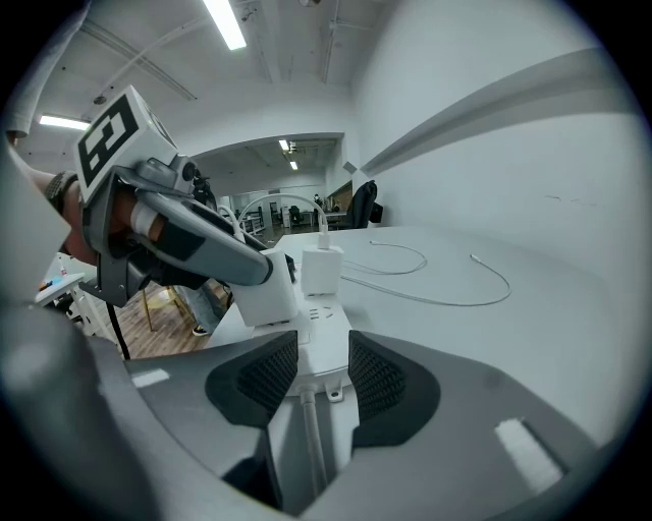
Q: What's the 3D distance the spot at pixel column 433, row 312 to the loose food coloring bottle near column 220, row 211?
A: Not visible.
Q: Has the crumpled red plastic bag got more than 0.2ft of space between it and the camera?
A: No crumpled red plastic bag in this image.
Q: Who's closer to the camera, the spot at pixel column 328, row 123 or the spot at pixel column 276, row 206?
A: The spot at pixel column 328, row 123.
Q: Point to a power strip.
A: column 322, row 329
